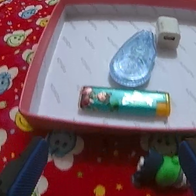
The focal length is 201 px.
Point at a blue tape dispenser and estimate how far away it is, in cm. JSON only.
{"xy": [133, 62], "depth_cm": 19.7}
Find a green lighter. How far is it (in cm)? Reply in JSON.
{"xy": [123, 101], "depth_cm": 17.2}
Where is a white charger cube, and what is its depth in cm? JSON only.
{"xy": [167, 33], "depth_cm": 20.5}
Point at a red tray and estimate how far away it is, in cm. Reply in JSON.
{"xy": [153, 0], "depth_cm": 24.2}
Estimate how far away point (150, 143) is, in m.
0.162
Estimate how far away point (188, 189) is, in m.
0.139
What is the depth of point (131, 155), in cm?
15.7
